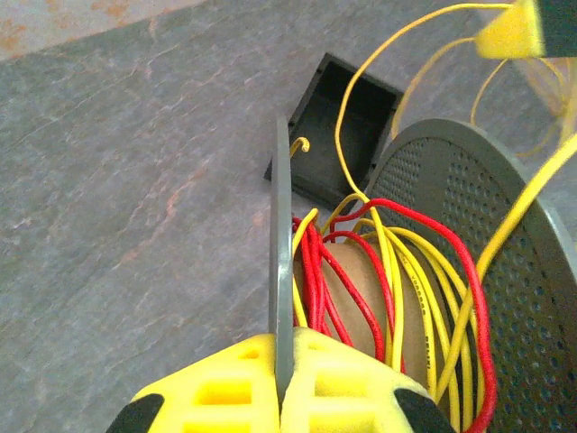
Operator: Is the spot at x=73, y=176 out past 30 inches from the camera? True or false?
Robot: False
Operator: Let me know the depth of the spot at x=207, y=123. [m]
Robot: Depth: 0.49 metres.
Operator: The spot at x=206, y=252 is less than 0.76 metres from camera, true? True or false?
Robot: True
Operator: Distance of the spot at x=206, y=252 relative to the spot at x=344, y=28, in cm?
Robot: approx 43 centimetres
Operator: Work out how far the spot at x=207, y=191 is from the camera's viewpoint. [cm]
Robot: It's about 47 centimetres away.
